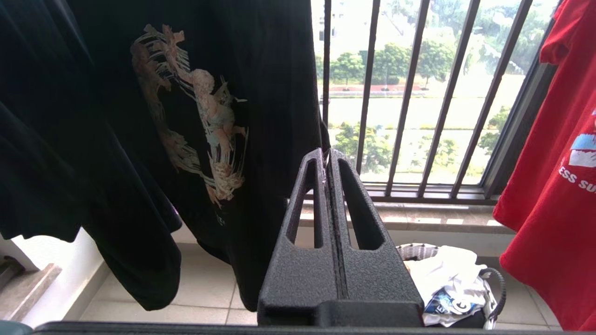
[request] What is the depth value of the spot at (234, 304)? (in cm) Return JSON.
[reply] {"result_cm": 129.4}
